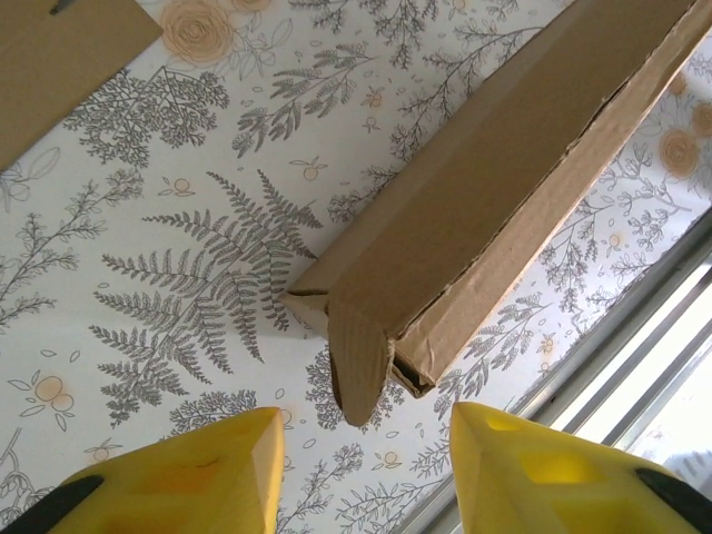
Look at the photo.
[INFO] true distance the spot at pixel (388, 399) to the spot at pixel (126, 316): 15.8 centimetres
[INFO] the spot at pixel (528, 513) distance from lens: 5.4 centimetres
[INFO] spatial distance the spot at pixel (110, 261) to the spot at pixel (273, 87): 13.6 centimetres
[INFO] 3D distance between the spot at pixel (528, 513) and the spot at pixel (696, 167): 39.6 centimetres
